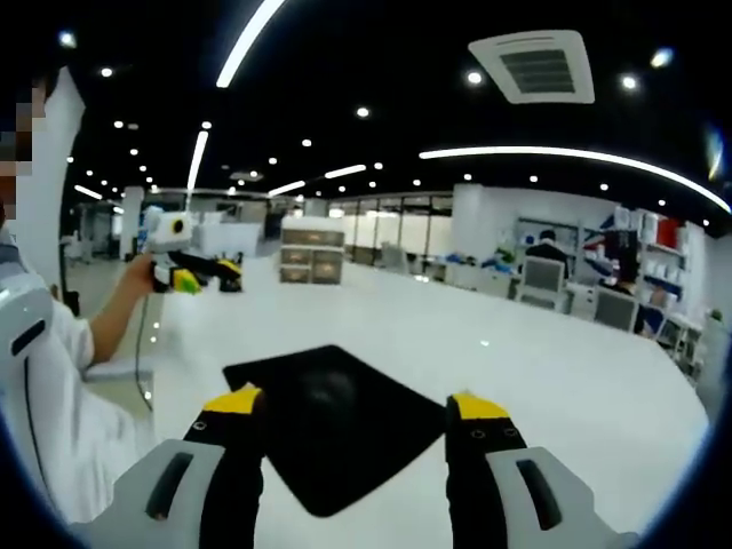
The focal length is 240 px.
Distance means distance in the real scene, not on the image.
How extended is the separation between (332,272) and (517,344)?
0.654 meters

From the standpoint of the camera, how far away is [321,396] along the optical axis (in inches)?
10.86

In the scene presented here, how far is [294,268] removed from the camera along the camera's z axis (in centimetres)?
83.8

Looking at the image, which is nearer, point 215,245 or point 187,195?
point 215,245

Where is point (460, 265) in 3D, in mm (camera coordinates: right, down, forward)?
(1295, -226, 2956)

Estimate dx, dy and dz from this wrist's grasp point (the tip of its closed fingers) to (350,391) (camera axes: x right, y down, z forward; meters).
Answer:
(-0.024, 0.085, 0.165)

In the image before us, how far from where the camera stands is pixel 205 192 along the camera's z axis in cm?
543.5

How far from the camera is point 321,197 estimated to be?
588.8 cm

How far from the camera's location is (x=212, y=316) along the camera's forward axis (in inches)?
18.79

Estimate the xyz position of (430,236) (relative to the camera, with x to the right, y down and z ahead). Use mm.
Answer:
(1718, -1156, 5694)

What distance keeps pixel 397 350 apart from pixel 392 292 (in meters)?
0.496

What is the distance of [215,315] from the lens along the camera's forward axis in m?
0.489

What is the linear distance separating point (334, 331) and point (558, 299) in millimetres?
2255

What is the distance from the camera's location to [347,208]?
20.470 feet

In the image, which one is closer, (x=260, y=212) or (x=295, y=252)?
(x=295, y=252)

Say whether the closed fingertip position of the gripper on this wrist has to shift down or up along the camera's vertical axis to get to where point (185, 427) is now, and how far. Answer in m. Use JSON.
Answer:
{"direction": "down", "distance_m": 0.094}

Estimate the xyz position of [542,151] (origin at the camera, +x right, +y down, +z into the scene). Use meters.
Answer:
(2.656, -1.924, 2.385)

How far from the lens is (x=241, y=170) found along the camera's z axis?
524.9 cm

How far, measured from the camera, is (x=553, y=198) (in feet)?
11.711

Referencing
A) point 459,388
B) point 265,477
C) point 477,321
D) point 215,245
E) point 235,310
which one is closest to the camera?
point 265,477

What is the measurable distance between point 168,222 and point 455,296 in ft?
3.134

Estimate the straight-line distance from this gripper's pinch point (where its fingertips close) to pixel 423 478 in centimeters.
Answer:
12.9

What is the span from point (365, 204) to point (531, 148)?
14.217ft

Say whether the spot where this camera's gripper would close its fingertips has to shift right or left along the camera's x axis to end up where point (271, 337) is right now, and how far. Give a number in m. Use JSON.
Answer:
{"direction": "left", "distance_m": 0.177}

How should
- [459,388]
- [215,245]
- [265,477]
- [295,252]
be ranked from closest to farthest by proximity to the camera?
[265,477] < [459,388] < [295,252] < [215,245]

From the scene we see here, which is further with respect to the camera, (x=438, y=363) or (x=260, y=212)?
(x=260, y=212)

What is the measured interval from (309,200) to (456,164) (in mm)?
3679
